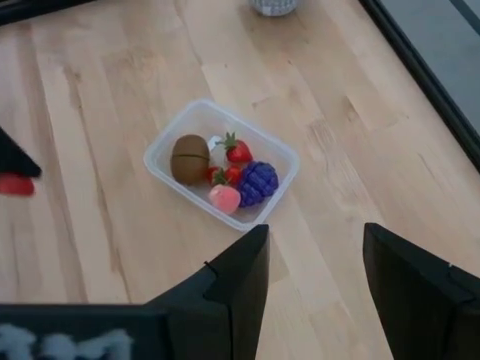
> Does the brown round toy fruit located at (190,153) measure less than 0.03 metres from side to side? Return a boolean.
false
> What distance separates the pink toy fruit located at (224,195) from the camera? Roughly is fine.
The pink toy fruit located at (224,195) lies at roughly 0.39 metres from the camera.
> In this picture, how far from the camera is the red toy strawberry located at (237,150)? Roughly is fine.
The distance from the camera to the red toy strawberry located at (237,150) is 0.43 metres.
